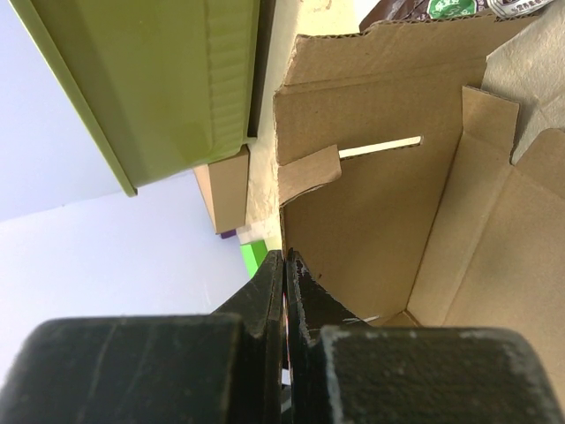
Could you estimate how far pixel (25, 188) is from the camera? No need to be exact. 78 cm
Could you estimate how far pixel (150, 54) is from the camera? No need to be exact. 25 cm
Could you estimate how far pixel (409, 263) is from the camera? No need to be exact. 19 cm
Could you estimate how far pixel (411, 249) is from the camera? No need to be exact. 19 cm
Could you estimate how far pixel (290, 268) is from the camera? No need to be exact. 12 cm
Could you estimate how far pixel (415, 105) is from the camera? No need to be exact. 13 cm
